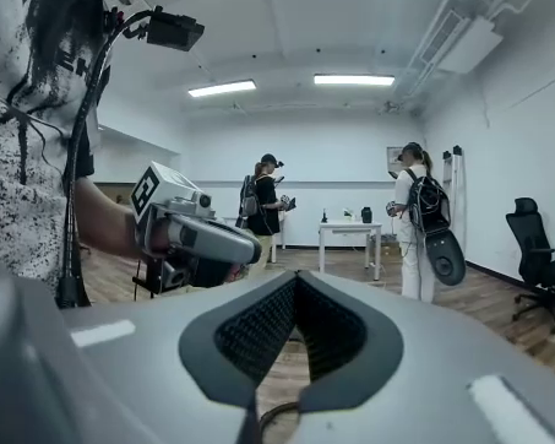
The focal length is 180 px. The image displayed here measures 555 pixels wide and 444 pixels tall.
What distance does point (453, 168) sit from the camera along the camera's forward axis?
6.779 feet

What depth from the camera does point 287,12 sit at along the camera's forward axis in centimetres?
145.9

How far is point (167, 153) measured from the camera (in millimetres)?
4101

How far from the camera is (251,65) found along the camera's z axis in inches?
98.72

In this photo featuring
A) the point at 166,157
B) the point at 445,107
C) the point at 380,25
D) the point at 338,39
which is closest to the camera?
the point at 380,25

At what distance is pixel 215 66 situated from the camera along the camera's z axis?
2.586 m

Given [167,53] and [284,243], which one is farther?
[284,243]

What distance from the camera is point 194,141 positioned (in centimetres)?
408.1

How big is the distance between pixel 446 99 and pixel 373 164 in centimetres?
192.7

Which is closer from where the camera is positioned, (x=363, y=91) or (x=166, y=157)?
(x=363, y=91)

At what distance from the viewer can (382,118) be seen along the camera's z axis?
316.5cm

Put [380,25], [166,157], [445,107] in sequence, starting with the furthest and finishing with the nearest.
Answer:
1. [166,157]
2. [445,107]
3. [380,25]

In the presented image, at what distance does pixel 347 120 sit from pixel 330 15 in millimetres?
2165

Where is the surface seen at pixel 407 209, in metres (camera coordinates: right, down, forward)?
(1.077, -0.069, 1.334)

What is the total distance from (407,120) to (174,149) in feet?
17.687

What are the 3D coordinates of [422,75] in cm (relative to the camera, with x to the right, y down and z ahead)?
(229.8, -224.2, 182.2)

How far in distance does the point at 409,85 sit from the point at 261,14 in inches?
109.67

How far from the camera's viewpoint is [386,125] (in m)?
3.174

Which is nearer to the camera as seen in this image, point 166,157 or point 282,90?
point 282,90

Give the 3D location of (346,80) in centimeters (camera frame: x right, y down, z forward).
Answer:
(96.3, -200.3, 204.1)

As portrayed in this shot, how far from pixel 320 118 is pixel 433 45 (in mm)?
2519

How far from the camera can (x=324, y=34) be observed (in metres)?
1.762

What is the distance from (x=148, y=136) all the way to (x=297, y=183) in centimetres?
327.4
